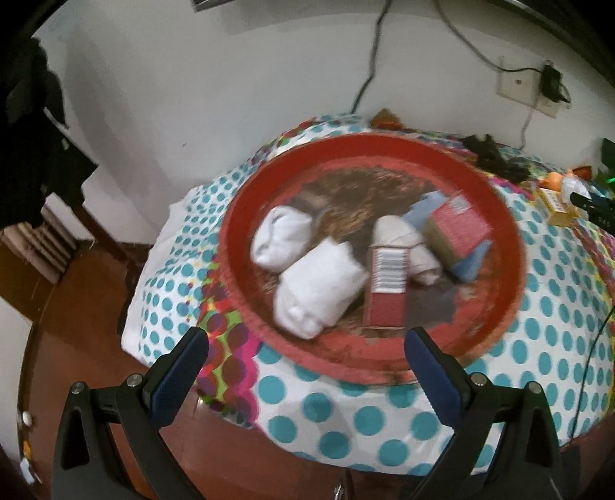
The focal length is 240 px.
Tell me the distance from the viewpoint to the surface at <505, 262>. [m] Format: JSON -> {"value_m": 0.184}
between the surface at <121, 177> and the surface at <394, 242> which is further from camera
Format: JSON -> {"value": "surface at <121, 177>"}
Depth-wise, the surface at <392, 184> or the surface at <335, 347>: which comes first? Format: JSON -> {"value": "surface at <335, 347>"}
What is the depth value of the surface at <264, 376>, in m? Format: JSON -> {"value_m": 0.178}
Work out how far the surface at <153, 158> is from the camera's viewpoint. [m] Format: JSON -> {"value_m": 0.576}
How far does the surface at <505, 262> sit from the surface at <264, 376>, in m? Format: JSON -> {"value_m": 0.262}
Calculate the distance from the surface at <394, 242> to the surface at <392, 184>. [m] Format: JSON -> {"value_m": 0.129}
